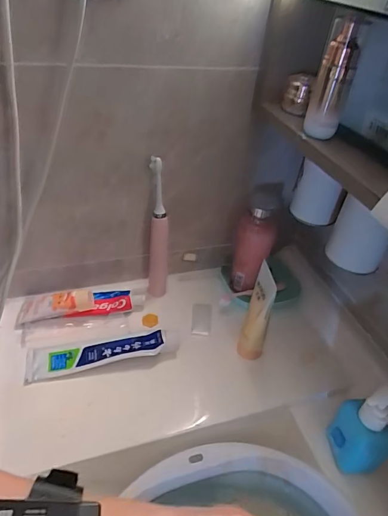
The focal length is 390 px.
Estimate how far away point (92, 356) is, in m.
0.560
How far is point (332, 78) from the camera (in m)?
0.425
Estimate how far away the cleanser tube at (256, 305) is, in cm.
56.6
